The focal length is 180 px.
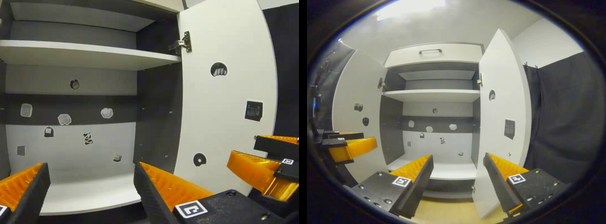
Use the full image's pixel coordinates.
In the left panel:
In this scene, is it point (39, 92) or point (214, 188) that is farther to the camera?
point (39, 92)

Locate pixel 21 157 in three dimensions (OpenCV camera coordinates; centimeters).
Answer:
(-43.2, 20.8, 49.6)

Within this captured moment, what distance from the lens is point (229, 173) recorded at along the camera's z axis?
362mm

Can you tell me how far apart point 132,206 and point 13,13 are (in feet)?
2.886

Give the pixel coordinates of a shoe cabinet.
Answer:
(81, 68)

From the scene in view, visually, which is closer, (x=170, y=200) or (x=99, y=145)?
(x=170, y=200)

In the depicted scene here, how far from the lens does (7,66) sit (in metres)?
0.426

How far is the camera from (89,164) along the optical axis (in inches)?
25.75

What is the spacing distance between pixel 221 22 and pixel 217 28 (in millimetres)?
20

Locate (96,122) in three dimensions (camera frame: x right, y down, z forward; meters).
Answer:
(-0.195, 0.045, 0.645)

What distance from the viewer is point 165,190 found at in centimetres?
11.3

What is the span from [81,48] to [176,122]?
34.5 cm

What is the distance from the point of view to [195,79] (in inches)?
17.62

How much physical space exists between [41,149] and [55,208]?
0.875 feet

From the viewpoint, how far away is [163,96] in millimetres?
575

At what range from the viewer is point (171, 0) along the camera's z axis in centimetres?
44.7

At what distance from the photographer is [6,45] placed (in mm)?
242
